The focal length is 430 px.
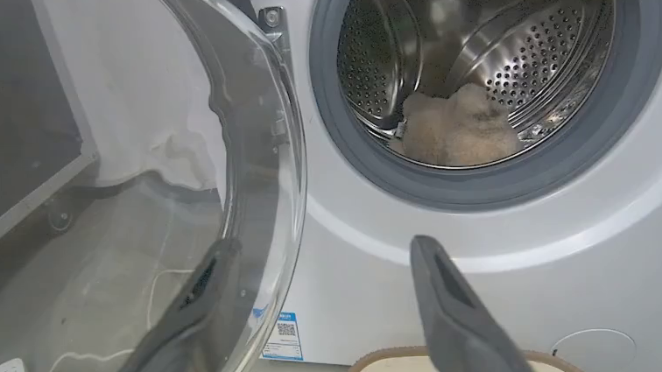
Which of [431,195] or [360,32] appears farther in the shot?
[360,32]

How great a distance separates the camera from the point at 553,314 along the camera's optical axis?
0.545 metres

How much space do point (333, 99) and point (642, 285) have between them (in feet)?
1.428

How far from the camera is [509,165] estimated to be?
0.530 m

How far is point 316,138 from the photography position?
1.644 ft

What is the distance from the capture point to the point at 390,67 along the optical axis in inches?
32.48

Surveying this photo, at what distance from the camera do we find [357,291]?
1.900 ft

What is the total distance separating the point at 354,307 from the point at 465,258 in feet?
0.553

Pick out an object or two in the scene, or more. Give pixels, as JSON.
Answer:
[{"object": "door", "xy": [19, 182]}]

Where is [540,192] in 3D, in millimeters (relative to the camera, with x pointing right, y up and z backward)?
(240, -8, -489)

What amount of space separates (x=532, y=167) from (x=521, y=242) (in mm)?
92

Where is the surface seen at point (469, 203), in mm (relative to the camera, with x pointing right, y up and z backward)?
(166, -22, -513)

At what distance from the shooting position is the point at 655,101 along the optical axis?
0.424 metres

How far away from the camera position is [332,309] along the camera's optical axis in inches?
23.75

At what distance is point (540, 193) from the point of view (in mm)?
490

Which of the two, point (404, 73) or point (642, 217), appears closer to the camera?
point (642, 217)

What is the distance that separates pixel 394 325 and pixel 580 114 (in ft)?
1.173
